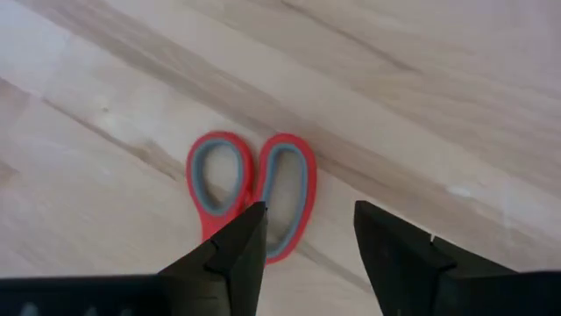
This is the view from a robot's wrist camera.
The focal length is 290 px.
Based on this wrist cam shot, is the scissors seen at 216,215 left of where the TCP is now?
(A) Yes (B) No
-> A
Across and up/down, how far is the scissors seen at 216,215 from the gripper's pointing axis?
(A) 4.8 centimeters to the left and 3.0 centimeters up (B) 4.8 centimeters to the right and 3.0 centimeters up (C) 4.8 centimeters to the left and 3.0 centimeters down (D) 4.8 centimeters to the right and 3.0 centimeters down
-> C
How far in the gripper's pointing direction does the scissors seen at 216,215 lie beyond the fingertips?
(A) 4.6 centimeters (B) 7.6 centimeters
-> A
